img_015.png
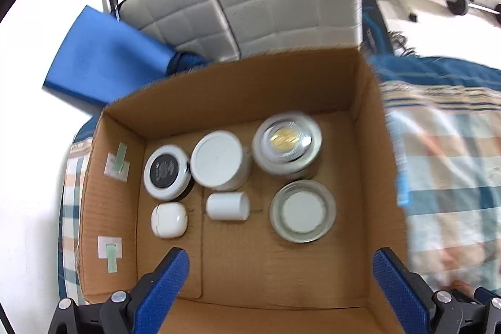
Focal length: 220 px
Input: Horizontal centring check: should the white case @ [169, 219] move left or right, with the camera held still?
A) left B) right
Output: B) right
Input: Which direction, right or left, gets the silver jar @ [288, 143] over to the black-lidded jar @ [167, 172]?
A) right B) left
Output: B) left
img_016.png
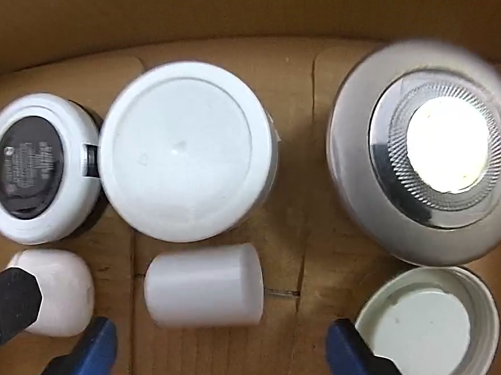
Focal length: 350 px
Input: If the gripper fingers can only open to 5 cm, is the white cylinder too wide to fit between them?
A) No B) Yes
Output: A) No
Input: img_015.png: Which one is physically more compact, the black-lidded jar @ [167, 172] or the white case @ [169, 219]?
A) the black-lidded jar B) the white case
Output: B) the white case
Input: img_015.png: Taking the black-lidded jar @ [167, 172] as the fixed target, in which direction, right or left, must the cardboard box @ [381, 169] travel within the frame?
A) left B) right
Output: A) left
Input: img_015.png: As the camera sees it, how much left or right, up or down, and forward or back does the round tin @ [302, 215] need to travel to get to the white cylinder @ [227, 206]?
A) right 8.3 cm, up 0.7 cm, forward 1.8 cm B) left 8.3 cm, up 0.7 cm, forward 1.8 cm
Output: B) left 8.3 cm, up 0.7 cm, forward 1.8 cm
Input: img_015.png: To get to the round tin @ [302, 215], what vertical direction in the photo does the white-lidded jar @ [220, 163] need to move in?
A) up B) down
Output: B) down
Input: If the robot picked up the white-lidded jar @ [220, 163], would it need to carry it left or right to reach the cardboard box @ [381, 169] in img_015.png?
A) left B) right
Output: B) right
